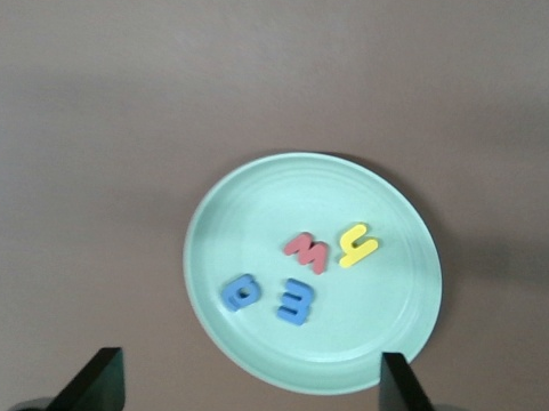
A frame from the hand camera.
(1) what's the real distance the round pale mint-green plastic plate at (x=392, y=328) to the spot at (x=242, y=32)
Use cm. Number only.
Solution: 25.3
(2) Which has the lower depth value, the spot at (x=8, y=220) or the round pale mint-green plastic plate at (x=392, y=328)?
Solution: round pale mint-green plastic plate at (x=392, y=328)
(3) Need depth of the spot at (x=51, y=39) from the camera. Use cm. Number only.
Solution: 37.3
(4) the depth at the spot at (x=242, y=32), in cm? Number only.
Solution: 32.8
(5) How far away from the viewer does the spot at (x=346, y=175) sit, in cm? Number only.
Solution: 32.0
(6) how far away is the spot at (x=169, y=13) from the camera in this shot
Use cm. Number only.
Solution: 34.0
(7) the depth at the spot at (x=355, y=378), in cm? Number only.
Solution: 35.2
